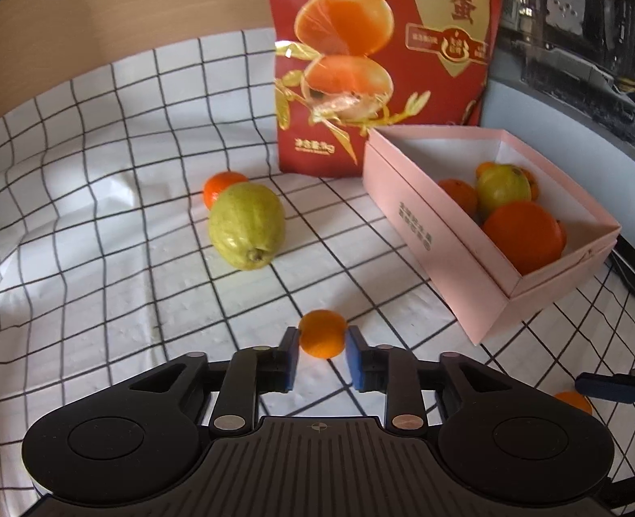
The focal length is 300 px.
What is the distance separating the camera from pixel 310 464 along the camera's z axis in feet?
0.161

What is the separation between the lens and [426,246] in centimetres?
21.9

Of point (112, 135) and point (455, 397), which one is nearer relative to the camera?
point (455, 397)

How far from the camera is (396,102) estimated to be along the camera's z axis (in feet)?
0.859

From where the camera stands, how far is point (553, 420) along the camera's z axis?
5.0 centimetres

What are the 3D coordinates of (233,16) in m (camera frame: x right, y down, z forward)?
(-0.088, -0.254, 0.233)

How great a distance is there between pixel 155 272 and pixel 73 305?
8.8 cm

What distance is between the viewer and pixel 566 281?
0.580ft

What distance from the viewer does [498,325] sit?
0.555 ft

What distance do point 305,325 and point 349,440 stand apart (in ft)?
0.299

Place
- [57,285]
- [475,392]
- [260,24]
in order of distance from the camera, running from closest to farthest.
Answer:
[475,392] → [57,285] → [260,24]

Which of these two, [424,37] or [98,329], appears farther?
[424,37]

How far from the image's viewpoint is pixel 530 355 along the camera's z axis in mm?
173

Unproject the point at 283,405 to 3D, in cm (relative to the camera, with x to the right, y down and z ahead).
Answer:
(-1.9, 8.3, 15.8)

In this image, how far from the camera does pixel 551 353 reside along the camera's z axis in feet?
0.560

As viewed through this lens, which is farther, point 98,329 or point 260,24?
point 260,24

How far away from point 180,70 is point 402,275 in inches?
11.54

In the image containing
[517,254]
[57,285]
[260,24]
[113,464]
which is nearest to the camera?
[113,464]

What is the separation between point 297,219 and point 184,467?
0.794ft

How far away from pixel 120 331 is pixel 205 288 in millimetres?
76

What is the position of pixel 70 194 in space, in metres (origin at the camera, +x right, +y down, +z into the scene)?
(-0.229, -0.060, 0.207)

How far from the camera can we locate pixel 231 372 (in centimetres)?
8.1

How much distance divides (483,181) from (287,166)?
0.673 feet
